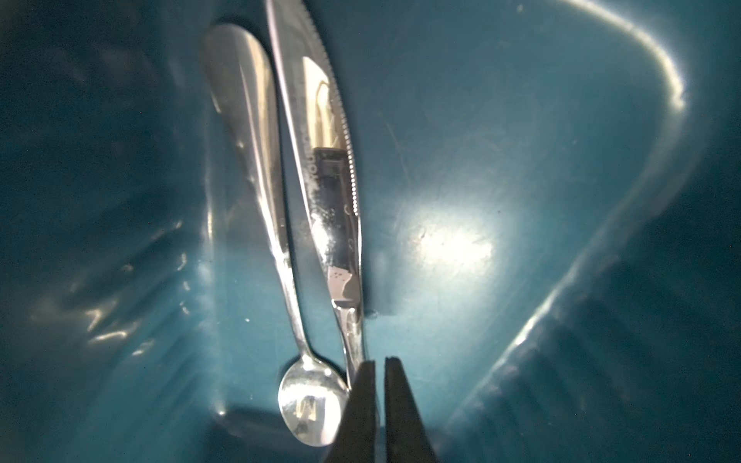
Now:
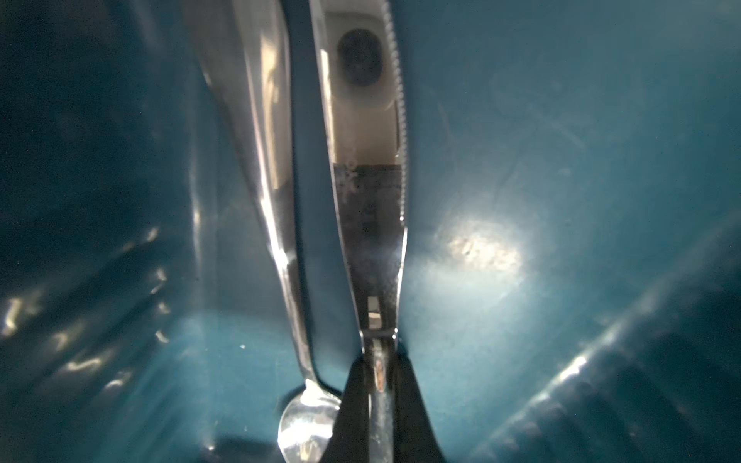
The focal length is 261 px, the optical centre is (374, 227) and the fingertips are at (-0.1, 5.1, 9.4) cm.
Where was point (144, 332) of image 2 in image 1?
[167, 305]
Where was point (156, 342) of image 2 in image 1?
[177, 314]
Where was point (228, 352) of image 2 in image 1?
[235, 325]
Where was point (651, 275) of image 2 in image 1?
[574, 251]
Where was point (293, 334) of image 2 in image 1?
[288, 308]
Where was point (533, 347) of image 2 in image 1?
[488, 318]
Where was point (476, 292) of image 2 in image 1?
[434, 269]
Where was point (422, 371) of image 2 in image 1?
[397, 341]
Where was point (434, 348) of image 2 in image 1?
[406, 319]
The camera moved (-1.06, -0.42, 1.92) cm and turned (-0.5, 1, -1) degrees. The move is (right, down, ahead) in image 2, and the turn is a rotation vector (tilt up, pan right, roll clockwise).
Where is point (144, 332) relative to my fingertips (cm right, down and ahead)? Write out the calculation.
Match in image 1: (167, 305)
Lens distortion: small
Corrected for the turn = (167, 305) rotated by (0.5, -1, 1) degrees = (159, 300)
Shift in y = 300 - 332 = -32 px
Pixels from centre = 300 - 227 = 73 px
Depth = (focal length · move down - pixels from centre · move ahead) / shift = (261 · (-0.42) - 73 · 1.92) / (-32) = (-109.62 - 140.16) / (-32) = -249.78 / (-32) = 7.8 cm
Right of the camera = (x - centre x) · depth / focal length = (144 - 374) · 7.8 / 261 = -6.9 cm
Down from the camera = (y - centre y) · depth / focal length = (332 - 227) · 7.8 / 261 = 3.1 cm
From the fingertips = (right, down, depth) - fingertips = (-6.9, 3.1, 7.8) - (-0.1, 5.1, 9.4) = (-6.8, -2.0, -1.6) cm
Between the fingers? no
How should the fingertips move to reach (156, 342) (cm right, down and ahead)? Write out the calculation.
Match in image 1: (177, 314)
Lens distortion: small
Corrected for the turn = (177, 314) rotated by (0.5, -1, 1) degrees = (169, 309)
Shift in y = 309 - 342 = -33 px
Pixels from centre = 309 - 227 = 82 px
Depth = (focal length · move down - pixels from centre · move ahead) / shift = (261 · (-0.42) - 82 · 1.92) / (-33) = (-109.62 - 157.44) / (-33) = -267.06 / (-33) = 8.1 cm
Right of the camera ≈ -6.8 cm
Down from the camera ≈ 3.4 cm
From the fingertips = (right, down, depth) - fingertips = (-6.8, 3.4, 8.1) - (-0.1, 5.1, 9.4) = (-6.7, -1.7, -1.3) cm
Between the fingers? no
